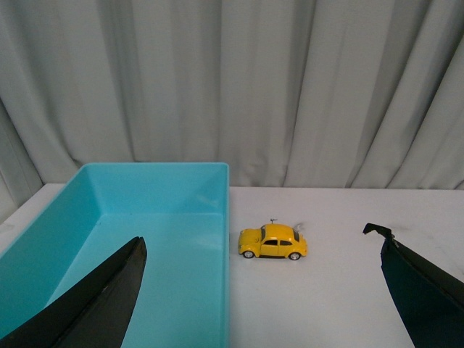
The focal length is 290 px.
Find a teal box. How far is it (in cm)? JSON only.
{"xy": [76, 237], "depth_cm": 44.3}
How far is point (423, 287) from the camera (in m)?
0.08
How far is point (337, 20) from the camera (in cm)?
40.9
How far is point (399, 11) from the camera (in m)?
0.42
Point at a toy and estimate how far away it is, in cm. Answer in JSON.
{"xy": [276, 239], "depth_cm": 42.2}
